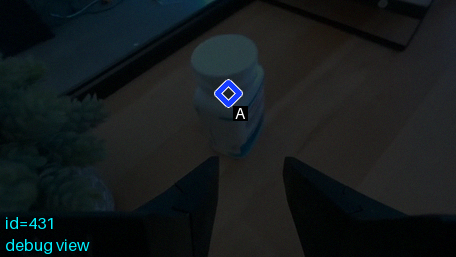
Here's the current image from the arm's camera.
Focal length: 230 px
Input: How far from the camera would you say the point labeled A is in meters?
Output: about 0.136 meters
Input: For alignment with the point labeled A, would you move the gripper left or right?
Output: left
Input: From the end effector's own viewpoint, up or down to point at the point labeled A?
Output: up
